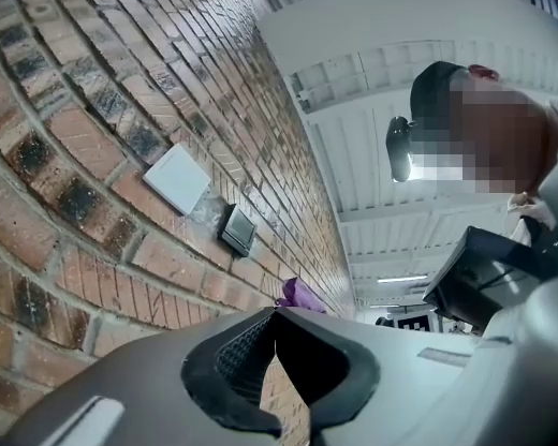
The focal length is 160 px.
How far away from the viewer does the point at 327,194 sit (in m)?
1.466

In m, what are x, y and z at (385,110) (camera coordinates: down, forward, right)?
(-0.958, 1.096, 0.935)

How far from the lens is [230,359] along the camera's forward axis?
61 millimetres

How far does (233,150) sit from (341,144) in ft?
4.695

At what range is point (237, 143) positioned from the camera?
38.1 cm

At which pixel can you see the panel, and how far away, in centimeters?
(240,229), 34.2 centimeters

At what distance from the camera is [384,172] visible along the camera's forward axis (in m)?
1.586

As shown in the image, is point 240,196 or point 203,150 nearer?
point 203,150

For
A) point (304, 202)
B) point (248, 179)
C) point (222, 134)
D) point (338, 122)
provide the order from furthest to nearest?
point (338, 122) → point (304, 202) → point (248, 179) → point (222, 134)

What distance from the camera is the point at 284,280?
1.726 ft

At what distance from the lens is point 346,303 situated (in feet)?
6.530

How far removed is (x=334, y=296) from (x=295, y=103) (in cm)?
152.9

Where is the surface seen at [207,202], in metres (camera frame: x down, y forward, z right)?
(-0.039, 0.283, -0.133)

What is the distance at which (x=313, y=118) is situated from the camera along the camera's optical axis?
3.934ft

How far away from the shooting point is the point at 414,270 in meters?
2.832

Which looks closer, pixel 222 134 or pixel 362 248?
pixel 222 134

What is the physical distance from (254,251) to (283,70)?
1.121 metres

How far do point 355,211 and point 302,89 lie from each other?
64.84 inches
